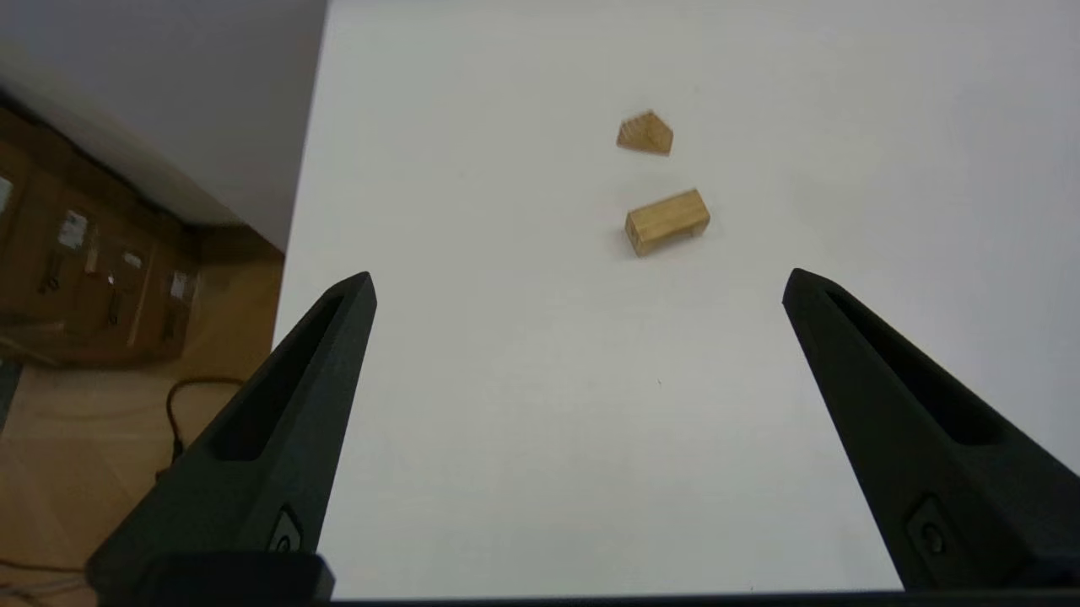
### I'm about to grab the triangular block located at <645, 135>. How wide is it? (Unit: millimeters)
48mm, roughly.

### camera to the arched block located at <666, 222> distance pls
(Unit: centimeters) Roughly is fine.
Its depth is about 43cm.

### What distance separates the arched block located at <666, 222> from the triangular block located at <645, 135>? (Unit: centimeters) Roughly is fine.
approx 9cm

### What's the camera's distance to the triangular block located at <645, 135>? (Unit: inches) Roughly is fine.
About 19in.

